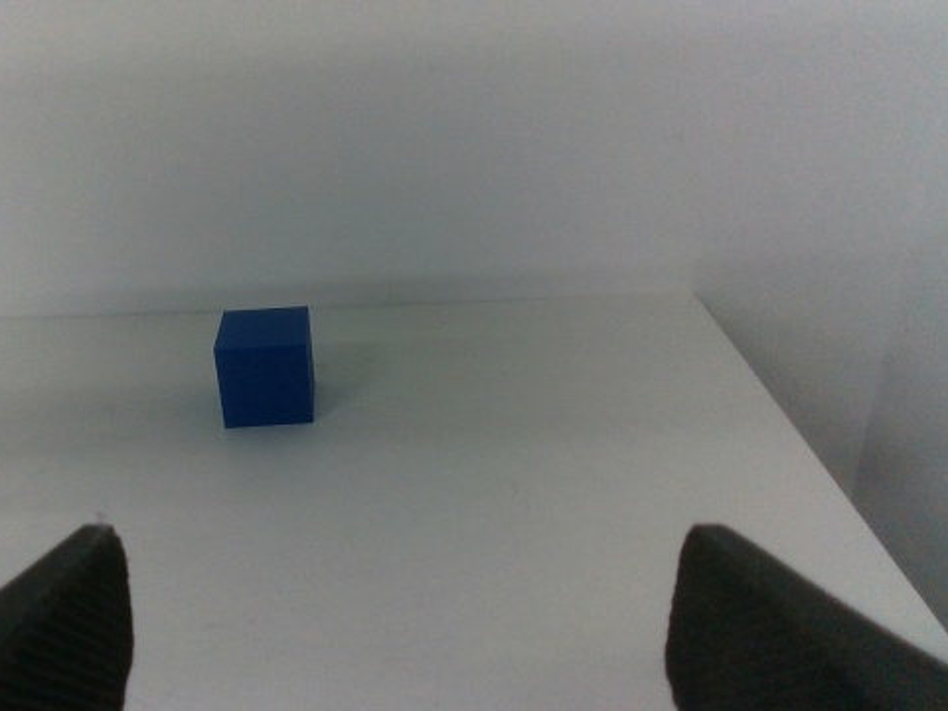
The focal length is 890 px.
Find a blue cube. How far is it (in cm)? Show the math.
Position in the image: (263, 354)
Edges: (260, 311), (267, 423)
Span in the image = sqrt((267 - 260)^2 + (423 - 311)^2) = 112 px
True span: about 6.5 cm
Depth = focal length * true span / span in the image = 890 * 6.5 / 112 = 51.7 cm
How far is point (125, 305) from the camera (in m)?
0.675
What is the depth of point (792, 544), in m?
0.403
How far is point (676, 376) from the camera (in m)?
0.553
